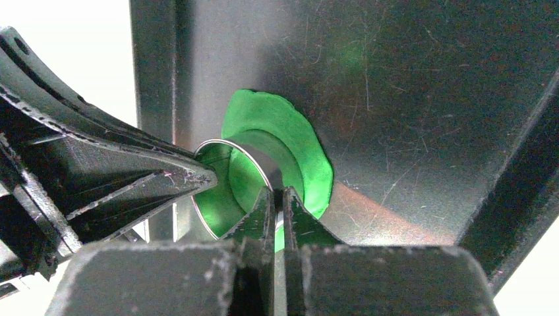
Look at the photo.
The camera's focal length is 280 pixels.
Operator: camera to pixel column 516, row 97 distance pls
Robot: about 92 millimetres
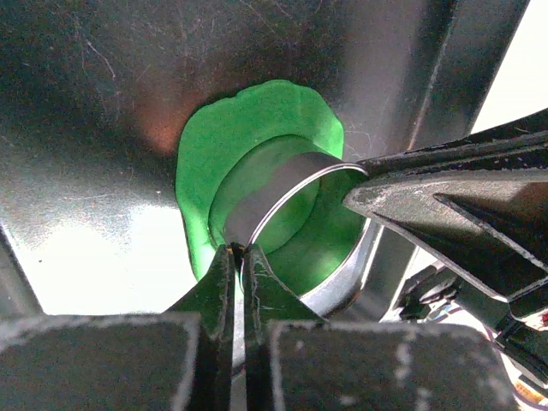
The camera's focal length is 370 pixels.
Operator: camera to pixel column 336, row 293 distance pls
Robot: about 281 millimetres
